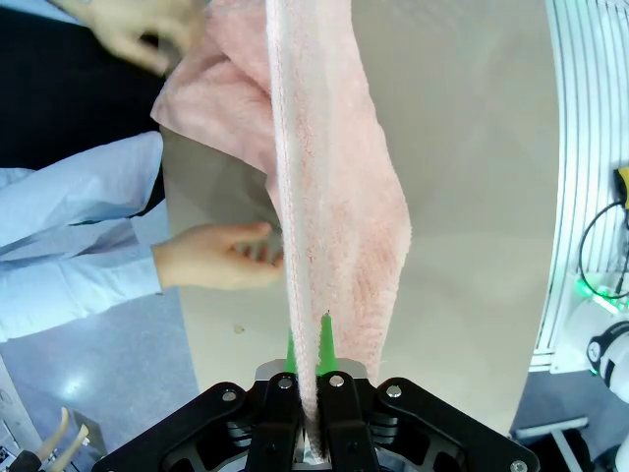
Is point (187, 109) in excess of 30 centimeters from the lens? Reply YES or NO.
YES.
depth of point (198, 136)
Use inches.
It's about 19.5 inches away.
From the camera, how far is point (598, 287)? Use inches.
Its depth is about 22.8 inches.
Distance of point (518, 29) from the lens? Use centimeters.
About 38.3 centimeters from the camera.
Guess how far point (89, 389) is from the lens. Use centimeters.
Approximately 193.4 centimeters.
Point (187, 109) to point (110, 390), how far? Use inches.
83.8 inches
